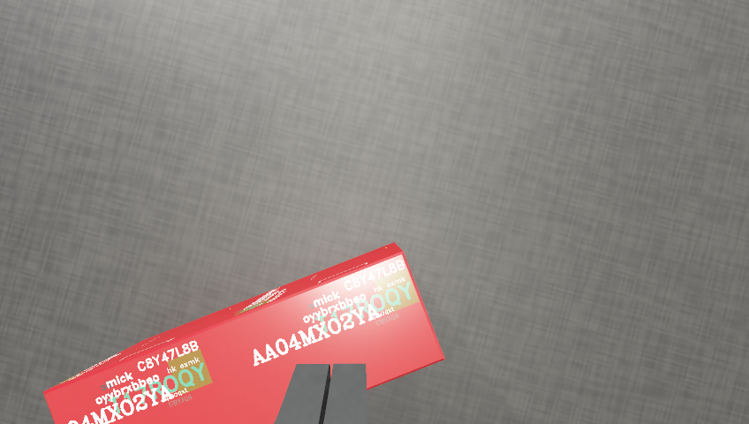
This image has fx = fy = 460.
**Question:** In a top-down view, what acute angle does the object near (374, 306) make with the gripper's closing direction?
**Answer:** roughly 21°

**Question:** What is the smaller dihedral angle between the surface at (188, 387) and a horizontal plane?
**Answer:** roughly 0°

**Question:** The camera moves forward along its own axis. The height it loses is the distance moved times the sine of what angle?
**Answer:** roughly 89°

